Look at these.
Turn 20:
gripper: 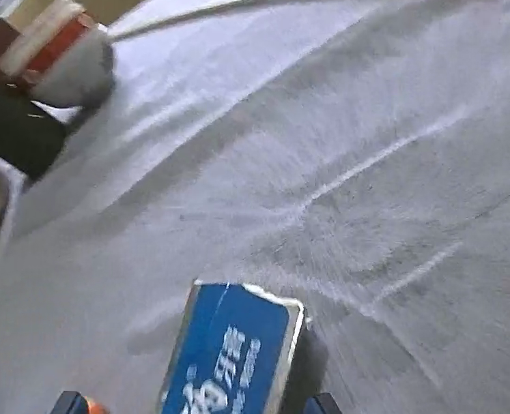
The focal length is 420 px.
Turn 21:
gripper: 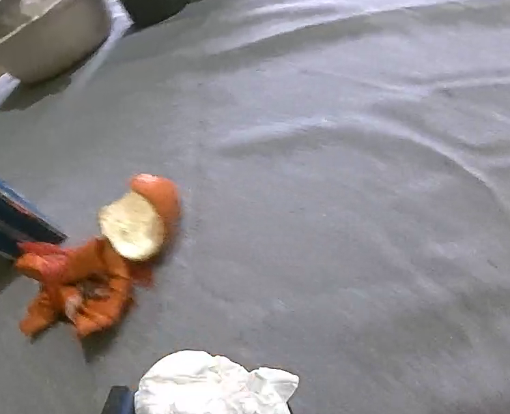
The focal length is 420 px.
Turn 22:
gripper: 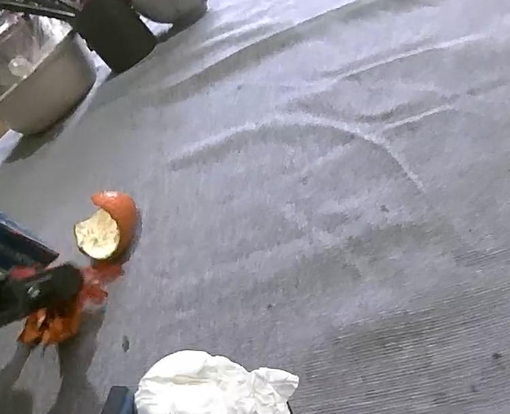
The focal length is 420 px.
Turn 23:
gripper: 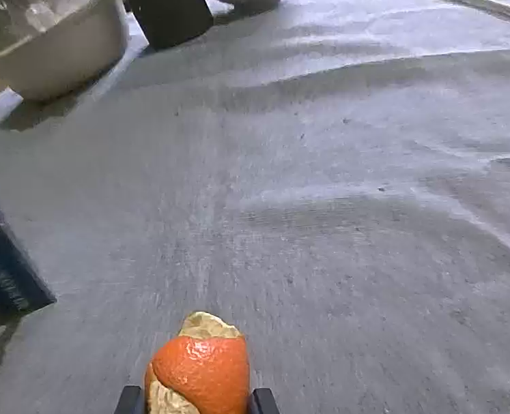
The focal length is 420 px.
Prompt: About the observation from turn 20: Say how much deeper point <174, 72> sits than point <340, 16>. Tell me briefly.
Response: I'd say 7.4 cm.

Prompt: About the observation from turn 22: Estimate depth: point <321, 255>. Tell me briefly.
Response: About 18.9 cm.

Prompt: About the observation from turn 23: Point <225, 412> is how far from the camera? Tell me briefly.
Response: Roughly 9.8 cm from the viewpoint.

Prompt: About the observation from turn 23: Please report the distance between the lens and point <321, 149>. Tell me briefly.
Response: Estimated at 22.7 cm.

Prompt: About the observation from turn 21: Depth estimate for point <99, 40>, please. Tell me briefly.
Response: Somewhere near 44.6 cm.

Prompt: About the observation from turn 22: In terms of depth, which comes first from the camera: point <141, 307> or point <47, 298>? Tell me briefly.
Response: Point <47, 298>, I think.

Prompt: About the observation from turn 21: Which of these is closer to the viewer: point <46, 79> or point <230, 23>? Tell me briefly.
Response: I'd say point <230, 23>.

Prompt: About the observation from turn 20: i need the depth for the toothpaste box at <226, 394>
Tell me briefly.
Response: Roughly 14.6 cm from the viewpoint.

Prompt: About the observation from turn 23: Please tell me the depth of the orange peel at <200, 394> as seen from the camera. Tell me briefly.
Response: Depth: 9.9 cm.

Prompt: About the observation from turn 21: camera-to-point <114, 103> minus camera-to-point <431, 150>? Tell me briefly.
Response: That's about 13.3 cm.

